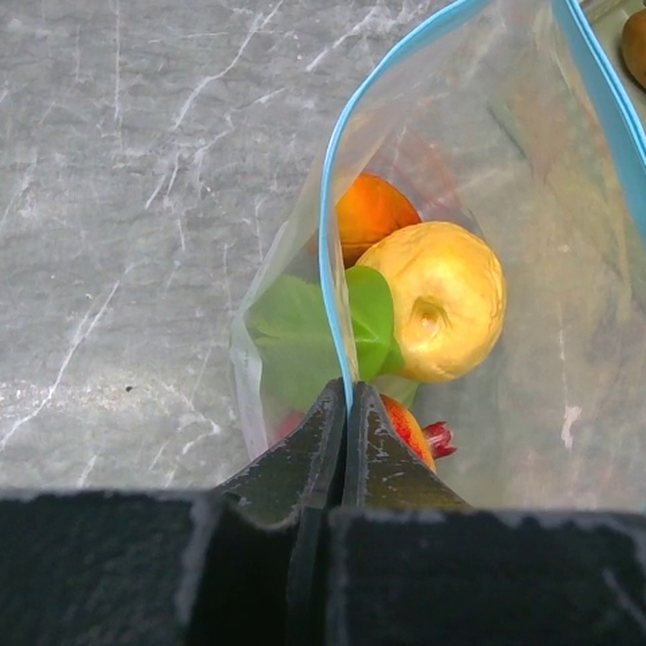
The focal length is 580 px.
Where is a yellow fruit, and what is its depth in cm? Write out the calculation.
Location: (438, 265)
Endpoints: (413, 225), (471, 369)
Size in pixels = sqrt((471 - 413)^2 + (369 - 225)^2) = 155 px
Real size: about 6.5 cm
Depth = focal length * real size / size in pixels = 580 * 6.5 / 155 = 24.3 cm
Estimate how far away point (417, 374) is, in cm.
23.7
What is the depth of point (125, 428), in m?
0.323
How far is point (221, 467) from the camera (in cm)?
33.6
